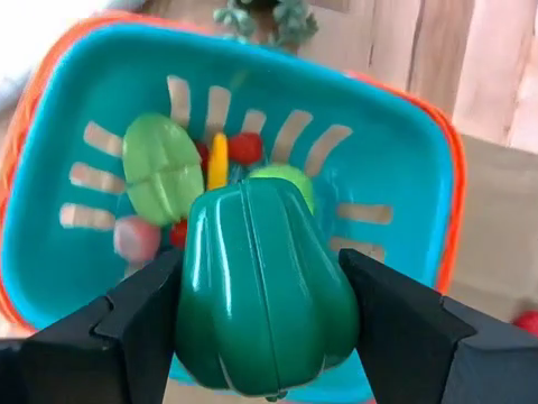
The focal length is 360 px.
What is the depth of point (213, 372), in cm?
8.6
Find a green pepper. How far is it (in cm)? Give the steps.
Location: (263, 295)
Opposite edges: (176, 321), (330, 259)
Size in pixels = sqrt((330 - 176)^2 + (321 - 259)^2) = 166 px
Actual size: about 4.1 cm
Distance from the camera = focal length * actual size / size in pixels = 360 * 4.1 / 166 = 8.9 cm
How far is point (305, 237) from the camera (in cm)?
9.0
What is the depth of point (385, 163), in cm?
22.5
